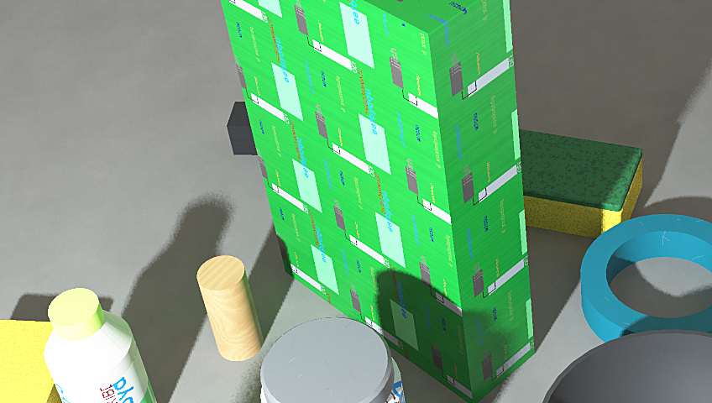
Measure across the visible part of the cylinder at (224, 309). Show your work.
Actual size ≈ 2.9 cm
Opposite edges: (208, 314), (252, 302)
Apparent size = √((252 - 208)² + (314 - 302)²) = 46 px
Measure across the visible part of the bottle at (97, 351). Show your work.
Actual size ≈ 5.2 cm
Opposite edges: (49, 369), (133, 338)
Apparent size = √((133 - 49)² + (369 - 338)²) = 90 px
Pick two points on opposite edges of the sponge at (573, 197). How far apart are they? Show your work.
Actual size ≈ 6.7 cm
Opposite edges: (568, 233), (583, 140)
Apparent size = √((583 - 568)² + (233 - 140)²) = 94 px
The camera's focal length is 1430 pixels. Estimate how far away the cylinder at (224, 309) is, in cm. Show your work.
Distance from the camera = focal length · actual size / apparent size = 1430 · 2.9 / 46 = 90.2 cm
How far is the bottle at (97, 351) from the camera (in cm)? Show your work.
Distance from the camera = focal length · actual size / apparent size = 1430 · 5.2 / 90 = 82.6 cm
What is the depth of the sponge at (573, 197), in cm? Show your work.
Distance from the camera = focal length · actual size / apparent size = 1430 · 6.7 / 94 = 101.9 cm
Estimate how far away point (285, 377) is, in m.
0.745
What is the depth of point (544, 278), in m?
0.952
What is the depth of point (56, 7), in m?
1.267
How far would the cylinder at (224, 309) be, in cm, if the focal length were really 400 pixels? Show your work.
Distance from the camera = focal length · actual size / apparent size = 400 · 2.9 / 46 = 25.2 cm
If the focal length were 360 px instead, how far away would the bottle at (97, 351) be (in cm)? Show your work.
Distance from the camera = focal length · actual size / apparent size = 360 · 5.2 / 90 = 20.8 cm
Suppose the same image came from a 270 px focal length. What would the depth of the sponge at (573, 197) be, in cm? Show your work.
Distance from the camera = focal length · actual size / apparent size = 270 · 6.7 / 94 = 19.2 cm
